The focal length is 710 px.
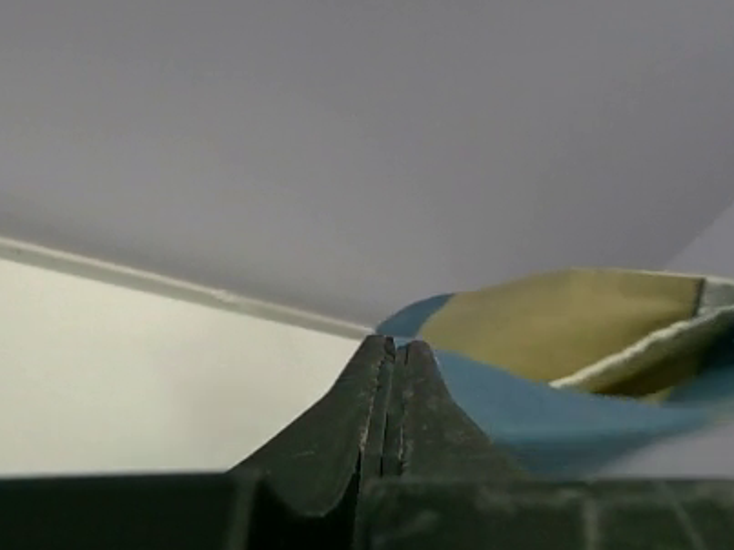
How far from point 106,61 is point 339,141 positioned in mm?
222

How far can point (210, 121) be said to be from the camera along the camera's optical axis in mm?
665

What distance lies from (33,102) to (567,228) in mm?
607

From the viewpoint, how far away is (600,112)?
76.9 centimetres

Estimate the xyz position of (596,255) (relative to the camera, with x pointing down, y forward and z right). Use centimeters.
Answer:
(-2.6, 94.8, 31.3)

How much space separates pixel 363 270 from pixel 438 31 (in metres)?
0.306

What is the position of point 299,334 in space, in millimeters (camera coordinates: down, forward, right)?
(68, 829, -76)

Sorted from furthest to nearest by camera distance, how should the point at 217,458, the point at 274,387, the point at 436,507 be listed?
the point at 274,387, the point at 217,458, the point at 436,507

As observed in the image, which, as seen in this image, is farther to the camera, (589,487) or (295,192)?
(295,192)

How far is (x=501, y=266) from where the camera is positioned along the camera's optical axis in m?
0.914

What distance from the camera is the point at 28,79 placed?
1.961 ft

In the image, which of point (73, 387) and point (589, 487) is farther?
point (73, 387)

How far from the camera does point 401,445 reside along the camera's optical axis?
8.9 cm

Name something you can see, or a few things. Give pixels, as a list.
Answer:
- placemat (603,363)

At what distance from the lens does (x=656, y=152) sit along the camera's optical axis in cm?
83.6

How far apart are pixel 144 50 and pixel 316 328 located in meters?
0.376

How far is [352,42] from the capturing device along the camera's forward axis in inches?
25.25

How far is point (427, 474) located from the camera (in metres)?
0.077
